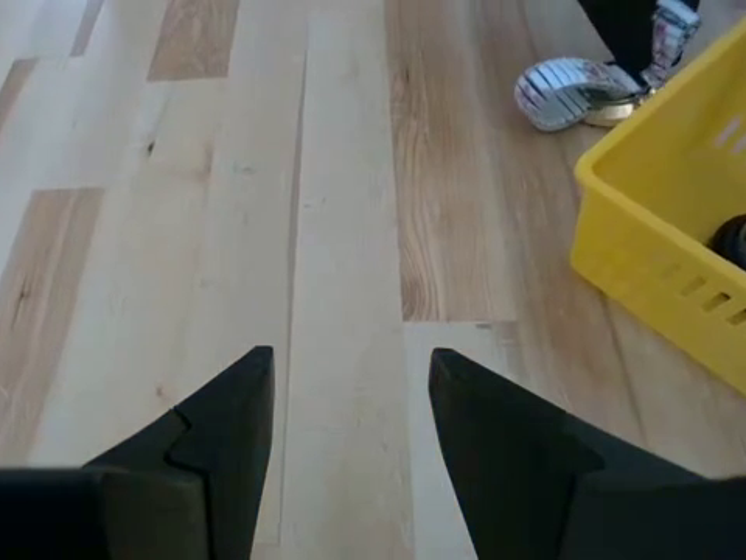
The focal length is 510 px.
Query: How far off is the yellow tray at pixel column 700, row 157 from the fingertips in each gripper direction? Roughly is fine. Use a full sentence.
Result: Using the gripper's own axes, the move from the fingertips to the yellow tray is 0.16 meters to the right, 0.03 meters up and 0.12 meters forward.
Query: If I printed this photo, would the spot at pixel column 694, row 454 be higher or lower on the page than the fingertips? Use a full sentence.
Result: The spot at pixel column 694, row 454 is lower in the photo.
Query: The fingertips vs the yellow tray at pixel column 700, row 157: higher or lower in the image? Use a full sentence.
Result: The fingertips are lower in the image.
